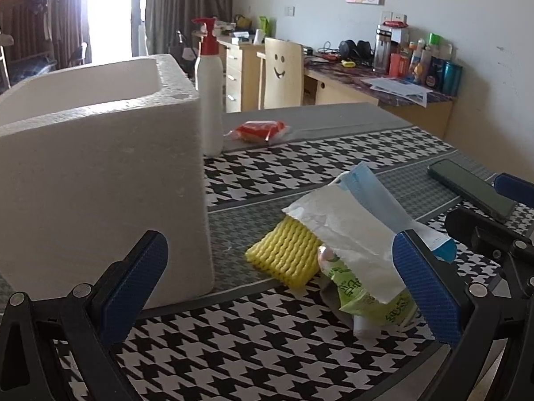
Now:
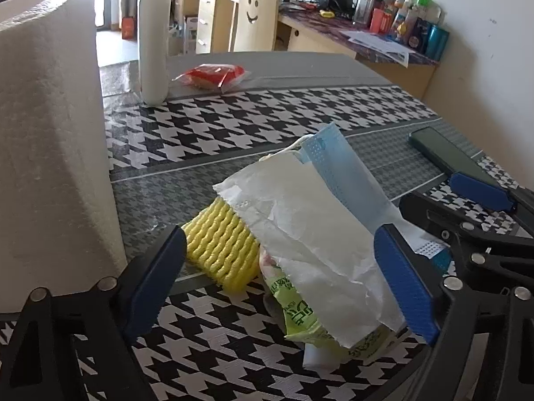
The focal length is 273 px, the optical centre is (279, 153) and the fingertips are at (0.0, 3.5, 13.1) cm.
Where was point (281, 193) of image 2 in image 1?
[331, 209]
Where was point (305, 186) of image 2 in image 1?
[347, 204]
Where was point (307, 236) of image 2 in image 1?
[352, 234]
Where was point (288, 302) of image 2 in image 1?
[341, 281]
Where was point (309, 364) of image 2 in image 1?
[357, 331]
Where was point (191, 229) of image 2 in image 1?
[261, 246]
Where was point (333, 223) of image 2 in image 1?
[369, 227]
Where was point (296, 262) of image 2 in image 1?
[346, 250]
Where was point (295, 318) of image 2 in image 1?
[347, 291]
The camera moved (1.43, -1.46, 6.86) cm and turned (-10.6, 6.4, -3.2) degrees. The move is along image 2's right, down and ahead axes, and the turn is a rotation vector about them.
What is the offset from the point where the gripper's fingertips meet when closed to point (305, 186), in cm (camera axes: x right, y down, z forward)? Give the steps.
Same point in image 1: (347, 204)
Lens distortion: too large to triangulate
Depth by eye ≈ 15.4 cm
Right of the camera = (x − centre x) × depth / focal length = (305 − 279) × 15.4 / 273 = 1.5 cm
Down from the camera = (y − centre y) × depth / focal length = (186 − 153) × 15.4 / 273 = 1.9 cm
Offset = (right, down, depth) − fingertips = (1.5, 1.9, 15.4) − (0.0, 3.5, 13.1) = (1.5, -1.6, 2.3) cm
Between the fingers? no
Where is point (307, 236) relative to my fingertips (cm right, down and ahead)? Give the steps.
Same point in image 1: (352, 234)
Lens distortion: small
Corrected for the turn = (352, 234) rotated by (10.6, -6.4, 3.2) degrees = (315, 183)
Disparity in y = 183 − 236 = -53 px
Pixels from centre = 183 − 153 = 30 px
Depth = (focal length × move down − pixels from centre × move ahead) / disparity = (273 × (-1.46) − 30 × 6.86) / (-53) = (-398.58 − 205.8) / (-53) = -604.38 / (-53) = 11.4 cm
Right of the camera = (x − centre x) × depth / focal length = (307 − 279) × 11.4 / 273 = 1.2 cm
Down from the camera = (y − centre y) × depth / focal length = (236 − 153) × 11.4 / 273 = 3.5 cm
Offset = (right, down, depth) − fingertips = (1.2, 3.5, 11.4) − (0.0, 3.5, 13.1) = (1.2, 0.0, -1.7) cm
Between the fingers? yes
